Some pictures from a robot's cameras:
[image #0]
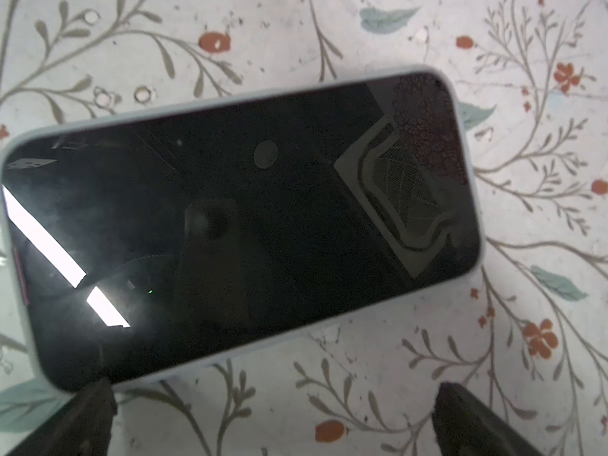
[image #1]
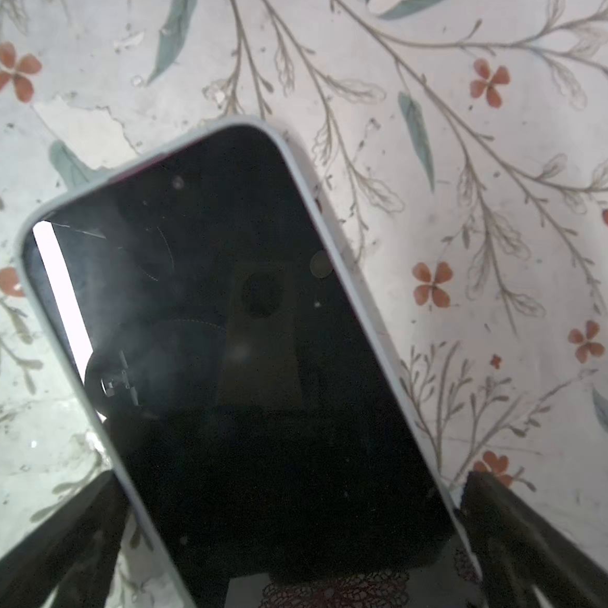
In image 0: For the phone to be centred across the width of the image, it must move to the right.
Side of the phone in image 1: left.
